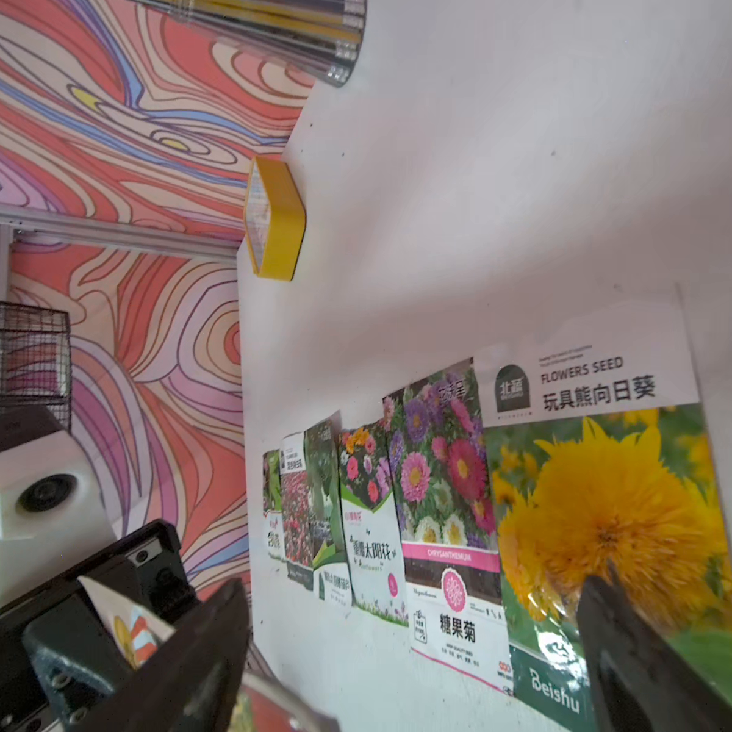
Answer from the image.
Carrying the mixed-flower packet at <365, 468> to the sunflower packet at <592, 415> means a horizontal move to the right in the frame.
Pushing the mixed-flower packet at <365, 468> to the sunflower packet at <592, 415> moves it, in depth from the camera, closer
